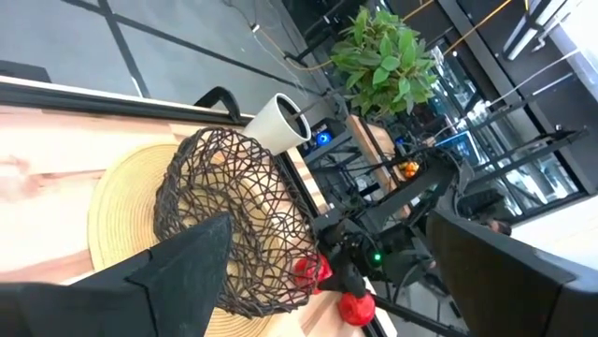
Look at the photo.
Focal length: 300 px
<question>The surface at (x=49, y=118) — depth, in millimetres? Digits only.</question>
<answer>397</answer>
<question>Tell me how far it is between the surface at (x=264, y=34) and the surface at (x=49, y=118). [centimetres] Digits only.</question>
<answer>459.4</answer>
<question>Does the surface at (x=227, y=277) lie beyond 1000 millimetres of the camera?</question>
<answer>No</answer>
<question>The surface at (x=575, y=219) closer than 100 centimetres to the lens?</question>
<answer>No</answer>
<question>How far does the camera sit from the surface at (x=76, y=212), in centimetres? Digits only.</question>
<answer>36.6</answer>
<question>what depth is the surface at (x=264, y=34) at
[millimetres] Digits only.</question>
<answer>4531</answer>
